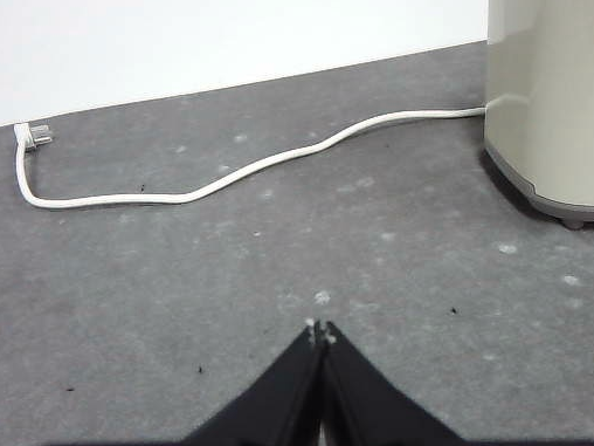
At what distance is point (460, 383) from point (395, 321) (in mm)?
56

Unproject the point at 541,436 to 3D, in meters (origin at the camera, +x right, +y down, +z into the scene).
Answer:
(0.109, 0.095, 0.232)

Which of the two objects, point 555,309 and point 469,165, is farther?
point 469,165

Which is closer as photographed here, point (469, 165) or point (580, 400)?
point (580, 400)

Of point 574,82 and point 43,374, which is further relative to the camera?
point 43,374

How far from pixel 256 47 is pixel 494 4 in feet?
1.452

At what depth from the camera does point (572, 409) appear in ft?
0.785

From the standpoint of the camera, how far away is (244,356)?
30.7cm

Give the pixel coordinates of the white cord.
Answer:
(232, 175)

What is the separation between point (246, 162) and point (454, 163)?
0.203m

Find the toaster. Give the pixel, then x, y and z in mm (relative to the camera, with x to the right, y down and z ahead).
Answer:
(593, 81), at (161, -77, 284)

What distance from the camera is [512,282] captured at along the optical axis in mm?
318

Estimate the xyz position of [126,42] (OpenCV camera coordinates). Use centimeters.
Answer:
(-22.9, -24.3, 73.7)

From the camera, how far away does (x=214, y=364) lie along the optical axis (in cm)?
30.7

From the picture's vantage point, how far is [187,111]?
0.702 m

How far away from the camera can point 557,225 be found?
35.6 cm

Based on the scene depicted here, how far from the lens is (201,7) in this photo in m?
0.720

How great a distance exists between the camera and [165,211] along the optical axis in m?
0.476

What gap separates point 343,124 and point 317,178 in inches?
4.87
